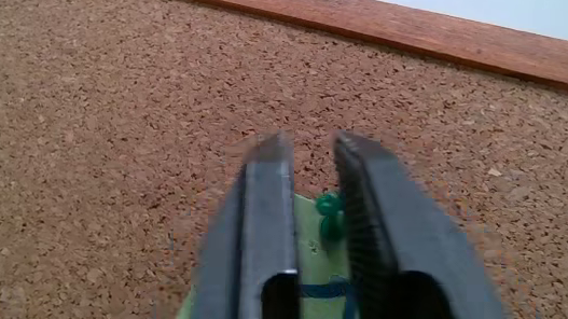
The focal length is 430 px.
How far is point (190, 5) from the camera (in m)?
0.16
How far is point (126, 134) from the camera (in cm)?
12.6
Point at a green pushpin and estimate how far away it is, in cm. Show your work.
Pixel: (328, 205)
Endpoints: (327, 193), (333, 241)
Apparent size = sqrt((333 - 327)^2 + (241 - 193)^2) = 48 px
Physical size: about 1.2 cm
Depth = focal length * physical size / apparent size = 430 * 1.2 / 48 = 10.8 cm
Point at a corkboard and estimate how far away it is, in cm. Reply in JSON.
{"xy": [88, 110], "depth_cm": 13.3}
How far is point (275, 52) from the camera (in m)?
0.14
